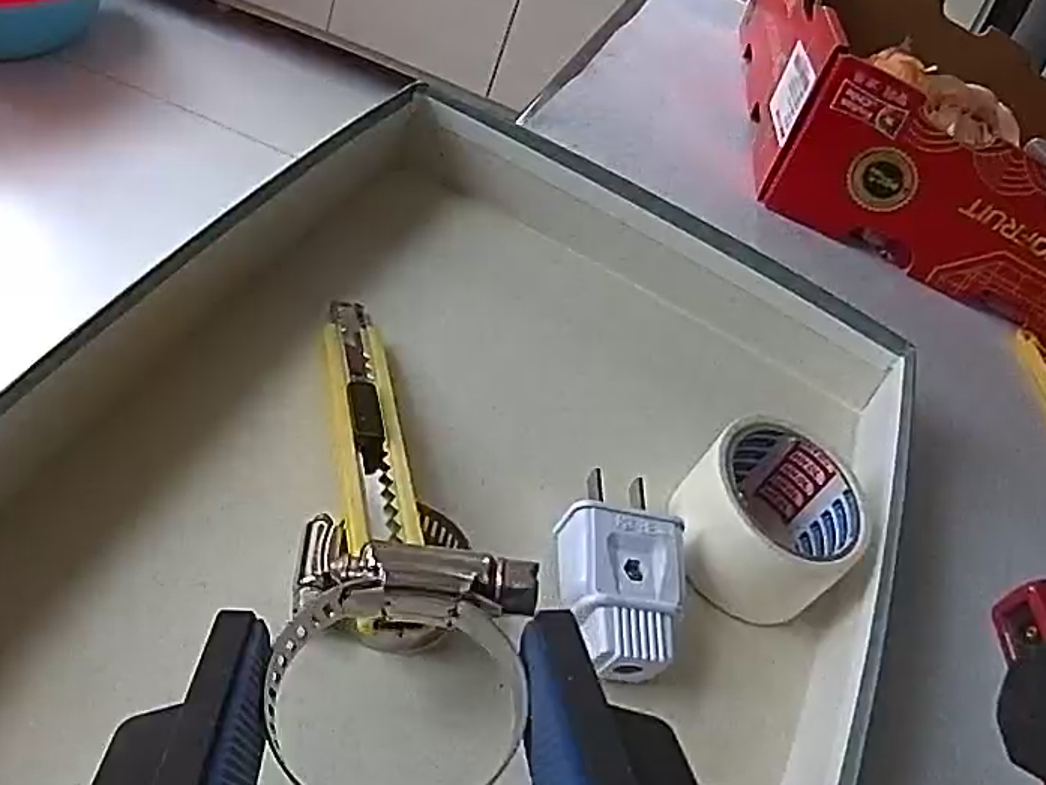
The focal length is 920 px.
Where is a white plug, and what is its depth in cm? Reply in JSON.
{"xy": [622, 586], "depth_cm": 21.1}
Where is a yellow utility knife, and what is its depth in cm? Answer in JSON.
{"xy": [360, 421], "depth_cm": 22.6}
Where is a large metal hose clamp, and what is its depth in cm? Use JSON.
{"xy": [395, 683], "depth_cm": 20.0}
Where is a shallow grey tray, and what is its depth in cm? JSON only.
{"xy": [56, 403], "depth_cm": 20.7}
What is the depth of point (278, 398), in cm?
24.8
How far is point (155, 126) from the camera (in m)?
1.24
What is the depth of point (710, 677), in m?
0.22
